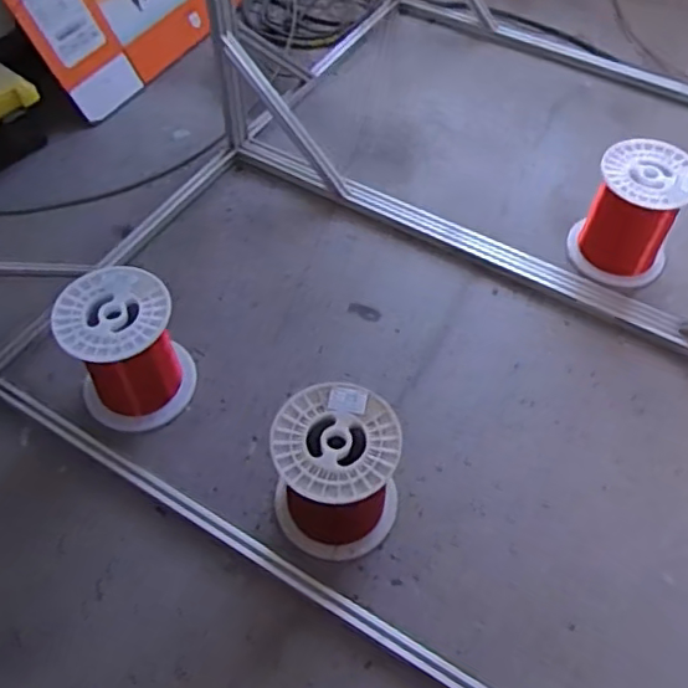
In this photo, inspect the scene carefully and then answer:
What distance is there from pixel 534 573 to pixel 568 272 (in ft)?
2.22

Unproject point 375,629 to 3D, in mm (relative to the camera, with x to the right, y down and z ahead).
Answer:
(49, 445, 1111)

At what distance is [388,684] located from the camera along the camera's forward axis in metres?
1.08

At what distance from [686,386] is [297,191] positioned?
3.103 feet

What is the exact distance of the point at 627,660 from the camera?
1.13 metres

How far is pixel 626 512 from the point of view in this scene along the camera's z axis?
1.26 m

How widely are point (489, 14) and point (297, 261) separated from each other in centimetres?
103.7

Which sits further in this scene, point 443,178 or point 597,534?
point 443,178

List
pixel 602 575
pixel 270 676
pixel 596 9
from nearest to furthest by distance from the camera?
1. pixel 270 676
2. pixel 602 575
3. pixel 596 9

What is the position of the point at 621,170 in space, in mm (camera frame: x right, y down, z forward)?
(560, -350, 1431)

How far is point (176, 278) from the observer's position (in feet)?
5.08

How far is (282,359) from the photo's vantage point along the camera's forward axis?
1448 mm

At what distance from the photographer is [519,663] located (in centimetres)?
112.4

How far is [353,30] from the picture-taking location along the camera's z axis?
208.0 cm

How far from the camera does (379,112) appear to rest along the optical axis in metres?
1.91

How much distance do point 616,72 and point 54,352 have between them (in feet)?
5.28

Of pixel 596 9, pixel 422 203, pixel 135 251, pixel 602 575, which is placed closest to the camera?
pixel 602 575

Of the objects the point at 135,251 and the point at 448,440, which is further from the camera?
the point at 135,251

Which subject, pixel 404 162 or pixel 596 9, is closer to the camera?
pixel 404 162

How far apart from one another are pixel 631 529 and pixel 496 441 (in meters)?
0.28

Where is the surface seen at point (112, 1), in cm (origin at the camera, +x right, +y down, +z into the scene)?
(-60.3, -89.0, 183.4)

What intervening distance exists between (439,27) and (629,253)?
953 millimetres

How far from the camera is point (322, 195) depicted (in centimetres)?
167.8
